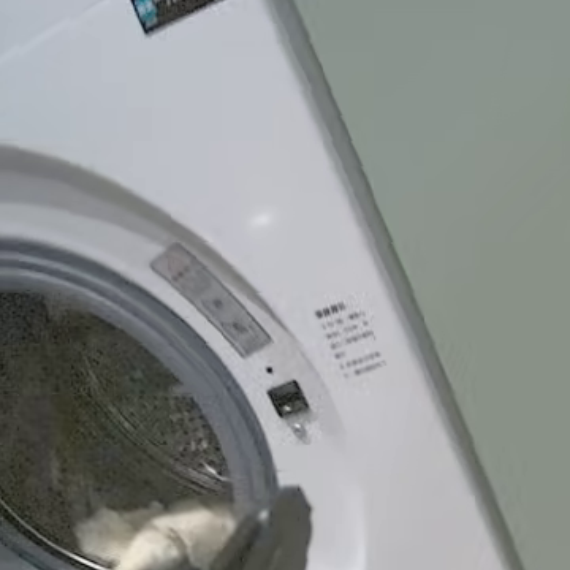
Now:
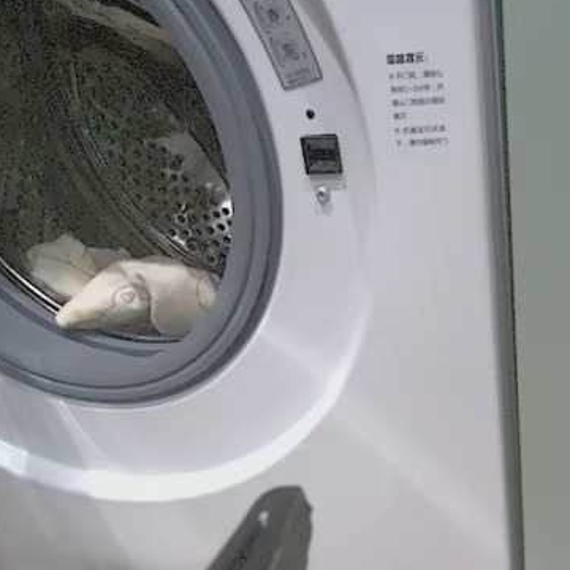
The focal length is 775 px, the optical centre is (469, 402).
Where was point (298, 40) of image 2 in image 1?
[242, 317]
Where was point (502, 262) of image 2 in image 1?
[465, 443]
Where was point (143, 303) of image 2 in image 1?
[179, 550]
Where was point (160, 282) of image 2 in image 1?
[189, 529]
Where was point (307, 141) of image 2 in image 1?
[273, 392]
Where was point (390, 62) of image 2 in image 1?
[319, 316]
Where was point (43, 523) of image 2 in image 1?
out of view
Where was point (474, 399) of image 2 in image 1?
[481, 567]
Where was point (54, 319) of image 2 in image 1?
out of view
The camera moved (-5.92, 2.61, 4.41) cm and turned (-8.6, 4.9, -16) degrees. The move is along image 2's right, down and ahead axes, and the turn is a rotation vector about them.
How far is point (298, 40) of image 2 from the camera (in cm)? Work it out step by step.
Match in image 1: (242, 317)
Lens distortion: small
Corrected for the turn = (242, 317) rotated by (8.6, -4.9, 16) degrees = (211, 120)
Shift in x = 211 - 298 = -87 px
Pixels from centre = 211 - 469 = -258 px
Depth = (focal length * move right - pixels from centre * move ahead) / shift = (775 * (-5.92) - (-258) * 4.41) / (-87) = (-4588 - (-1137.78)) / (-87) = -3450.22 / (-87) = 39.7 cm
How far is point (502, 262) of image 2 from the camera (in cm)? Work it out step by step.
Match in image 1: (465, 443)
Lens distortion: small
Corrected for the turn = (465, 443) rotated by (8.6, -4.9, 16) degrees = (404, 316)
Shift in x = 404 - 502 = -98 px
Pixels from centre = 404 - 469 = -65 px
Depth = (focal length * move right - pixels from centre * move ahead) / shift = (775 * (-5.92) - (-65) * 4.41) / (-98) = (-4588 - (-286.65)) / (-98) = -4301.35 / (-98) = 43.9 cm
